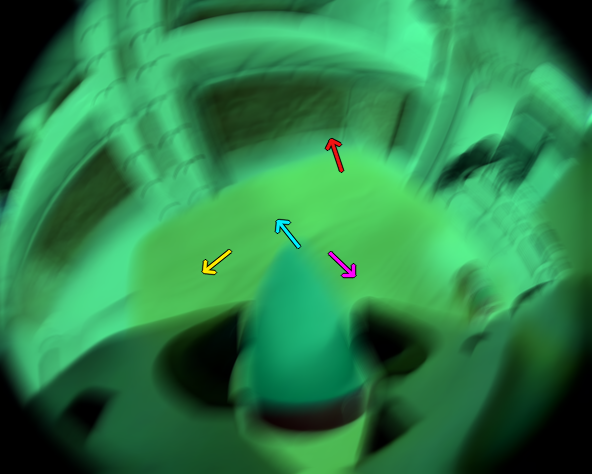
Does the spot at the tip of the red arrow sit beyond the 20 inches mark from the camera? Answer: yep
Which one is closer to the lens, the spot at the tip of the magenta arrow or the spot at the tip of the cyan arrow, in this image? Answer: the spot at the tip of the magenta arrow
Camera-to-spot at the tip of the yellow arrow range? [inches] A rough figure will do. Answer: 7 inches
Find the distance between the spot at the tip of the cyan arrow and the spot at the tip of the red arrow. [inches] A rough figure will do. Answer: 33 inches
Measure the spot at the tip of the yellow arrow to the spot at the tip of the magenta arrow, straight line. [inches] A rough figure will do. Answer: 8 inches
